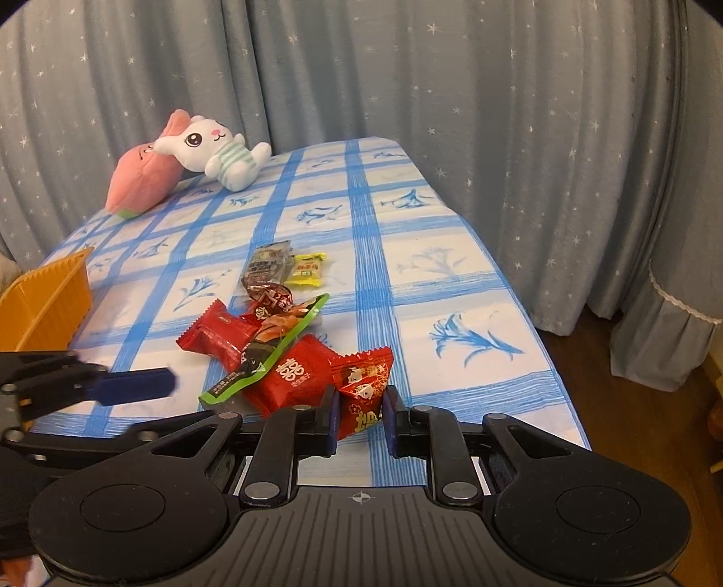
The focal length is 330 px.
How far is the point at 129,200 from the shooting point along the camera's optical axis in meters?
0.48

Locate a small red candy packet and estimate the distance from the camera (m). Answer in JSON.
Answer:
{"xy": [361, 388], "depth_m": 0.138}

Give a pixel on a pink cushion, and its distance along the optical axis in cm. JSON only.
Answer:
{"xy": [139, 180], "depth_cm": 48.2}

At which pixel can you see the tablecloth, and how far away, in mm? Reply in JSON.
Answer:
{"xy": [452, 289], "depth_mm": 269}

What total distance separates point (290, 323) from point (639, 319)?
1205 millimetres

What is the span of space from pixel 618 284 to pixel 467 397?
125.0cm

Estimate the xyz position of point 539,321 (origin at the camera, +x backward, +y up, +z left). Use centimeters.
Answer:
(-114.8, -3.3, -67.3)

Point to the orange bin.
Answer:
(49,297)

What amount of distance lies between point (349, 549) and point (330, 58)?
839 mm

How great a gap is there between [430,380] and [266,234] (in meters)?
0.27

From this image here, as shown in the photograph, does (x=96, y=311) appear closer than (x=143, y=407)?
No

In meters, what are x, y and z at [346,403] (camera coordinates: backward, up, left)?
(-0.135, -0.037, 0.006)

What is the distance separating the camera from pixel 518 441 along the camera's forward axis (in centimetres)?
7.8

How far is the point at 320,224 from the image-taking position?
0.38 metres

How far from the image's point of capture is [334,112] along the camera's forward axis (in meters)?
0.69

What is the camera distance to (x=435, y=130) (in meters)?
0.73

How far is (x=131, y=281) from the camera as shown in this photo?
14.13 inches

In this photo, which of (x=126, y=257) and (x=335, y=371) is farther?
(x=126, y=257)

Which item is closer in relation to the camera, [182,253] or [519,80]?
[182,253]

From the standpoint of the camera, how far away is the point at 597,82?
1.880 feet

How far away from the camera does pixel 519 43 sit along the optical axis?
58.8 cm

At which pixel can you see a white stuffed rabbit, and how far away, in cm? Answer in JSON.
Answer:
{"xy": [217, 153], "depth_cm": 47.6}
